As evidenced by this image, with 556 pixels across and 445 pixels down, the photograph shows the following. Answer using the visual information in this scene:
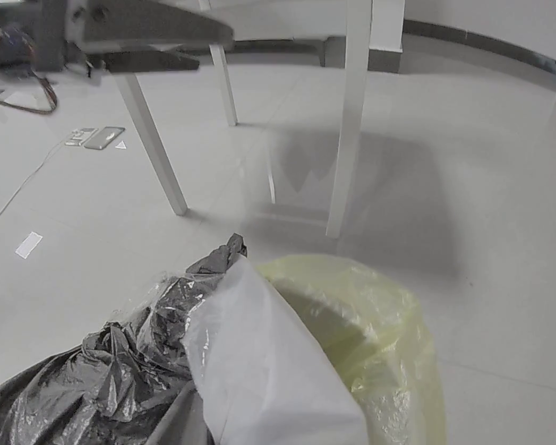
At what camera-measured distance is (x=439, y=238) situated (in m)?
0.522

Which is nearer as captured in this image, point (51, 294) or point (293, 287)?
point (293, 287)

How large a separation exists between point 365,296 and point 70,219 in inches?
29.31

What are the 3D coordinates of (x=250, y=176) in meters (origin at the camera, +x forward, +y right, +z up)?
(0.662, -0.065, 0.111)

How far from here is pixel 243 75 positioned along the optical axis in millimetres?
1094

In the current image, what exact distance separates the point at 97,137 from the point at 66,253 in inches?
21.94

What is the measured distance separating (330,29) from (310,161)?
16.54 inches

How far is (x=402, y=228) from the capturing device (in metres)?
0.541

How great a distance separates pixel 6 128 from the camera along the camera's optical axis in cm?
118.2

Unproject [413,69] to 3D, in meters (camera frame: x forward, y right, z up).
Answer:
(1.066, 0.594, 0.637)

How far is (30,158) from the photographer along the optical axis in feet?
2.817

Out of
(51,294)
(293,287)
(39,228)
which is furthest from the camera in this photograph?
(39,228)

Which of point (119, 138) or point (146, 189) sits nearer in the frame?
point (146, 189)

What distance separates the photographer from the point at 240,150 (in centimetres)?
73.7

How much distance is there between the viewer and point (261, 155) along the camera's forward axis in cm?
71.6

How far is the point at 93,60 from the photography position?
10.8 cm

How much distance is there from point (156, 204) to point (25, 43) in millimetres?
557

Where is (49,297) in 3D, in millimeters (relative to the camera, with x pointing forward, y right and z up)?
(455, -493, -162)

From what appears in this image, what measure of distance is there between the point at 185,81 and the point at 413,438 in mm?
1353

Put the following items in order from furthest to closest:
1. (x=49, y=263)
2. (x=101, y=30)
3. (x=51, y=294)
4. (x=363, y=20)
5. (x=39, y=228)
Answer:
(x=39, y=228), (x=49, y=263), (x=51, y=294), (x=363, y=20), (x=101, y=30)

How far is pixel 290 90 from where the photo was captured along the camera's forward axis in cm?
96.0

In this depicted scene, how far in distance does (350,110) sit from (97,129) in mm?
1018

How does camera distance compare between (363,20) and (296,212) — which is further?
(296,212)
